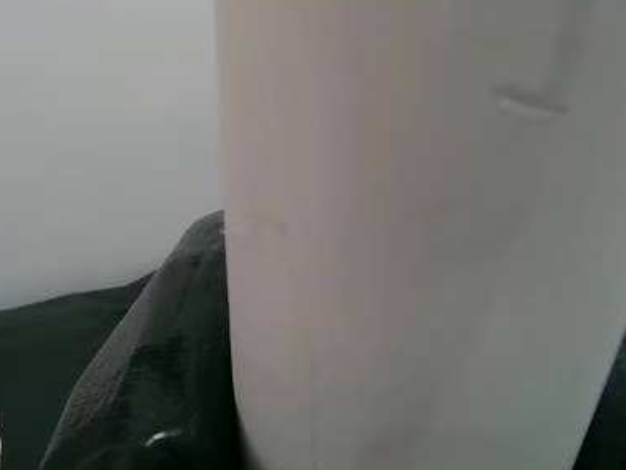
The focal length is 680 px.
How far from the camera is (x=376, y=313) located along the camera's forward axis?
2.11 inches

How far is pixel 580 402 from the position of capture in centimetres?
5.8

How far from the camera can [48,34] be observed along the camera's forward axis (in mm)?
501

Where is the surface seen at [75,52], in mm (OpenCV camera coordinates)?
(-185, -143, 516)

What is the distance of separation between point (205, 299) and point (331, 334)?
17mm

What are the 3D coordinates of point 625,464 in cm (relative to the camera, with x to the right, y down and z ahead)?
(2.6, 1.9, 5.7)

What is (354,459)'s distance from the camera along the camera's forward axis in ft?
0.190

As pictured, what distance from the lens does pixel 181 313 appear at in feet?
0.214

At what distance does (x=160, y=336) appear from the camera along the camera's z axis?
63mm

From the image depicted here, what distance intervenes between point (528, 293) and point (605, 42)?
21 mm

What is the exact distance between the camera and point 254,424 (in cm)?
6.1

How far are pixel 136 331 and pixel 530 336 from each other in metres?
0.036

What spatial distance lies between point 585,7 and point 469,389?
3.2 centimetres

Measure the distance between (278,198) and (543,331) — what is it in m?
0.024

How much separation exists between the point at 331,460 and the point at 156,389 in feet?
0.053

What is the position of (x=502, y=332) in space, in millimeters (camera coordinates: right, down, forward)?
(15, 8, 54)

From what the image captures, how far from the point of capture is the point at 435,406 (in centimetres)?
5.5

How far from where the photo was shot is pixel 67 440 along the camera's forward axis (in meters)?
0.056
